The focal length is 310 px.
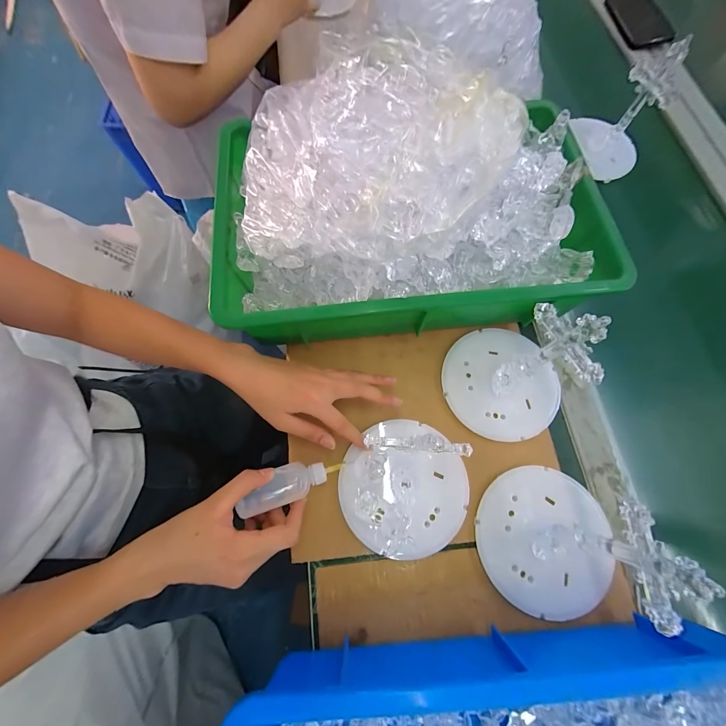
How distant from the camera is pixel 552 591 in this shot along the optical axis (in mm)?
287

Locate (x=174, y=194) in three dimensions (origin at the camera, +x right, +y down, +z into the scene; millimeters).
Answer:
(-405, -362, 658)

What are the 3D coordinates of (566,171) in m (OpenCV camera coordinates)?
(0.222, -0.209, 0.334)

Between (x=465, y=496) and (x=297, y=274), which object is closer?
(x=465, y=496)

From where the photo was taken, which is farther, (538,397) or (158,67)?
(158,67)

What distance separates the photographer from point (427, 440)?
249mm

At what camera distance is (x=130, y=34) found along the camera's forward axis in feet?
1.216

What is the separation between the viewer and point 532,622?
28.4cm

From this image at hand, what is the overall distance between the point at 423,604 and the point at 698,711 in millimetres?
198

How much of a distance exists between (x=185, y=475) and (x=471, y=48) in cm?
68.6

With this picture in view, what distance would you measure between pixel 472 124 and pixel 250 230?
21.0 centimetres

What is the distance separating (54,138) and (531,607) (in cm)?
257.2

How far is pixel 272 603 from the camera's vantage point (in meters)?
0.901

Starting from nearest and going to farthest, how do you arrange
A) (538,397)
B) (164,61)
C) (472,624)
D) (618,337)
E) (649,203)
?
(472,624) → (538,397) → (164,61) → (649,203) → (618,337)

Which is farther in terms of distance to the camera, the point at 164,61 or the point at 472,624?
the point at 164,61

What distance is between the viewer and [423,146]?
0.233m

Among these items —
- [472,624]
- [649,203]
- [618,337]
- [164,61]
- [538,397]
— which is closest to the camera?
[472,624]

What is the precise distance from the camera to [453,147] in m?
0.240

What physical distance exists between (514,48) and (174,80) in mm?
472

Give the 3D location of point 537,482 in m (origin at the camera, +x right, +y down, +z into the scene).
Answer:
(0.181, 0.123, 0.316)

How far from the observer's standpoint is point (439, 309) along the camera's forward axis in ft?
0.981

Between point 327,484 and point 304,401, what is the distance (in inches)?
3.63

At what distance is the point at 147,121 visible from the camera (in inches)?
21.09
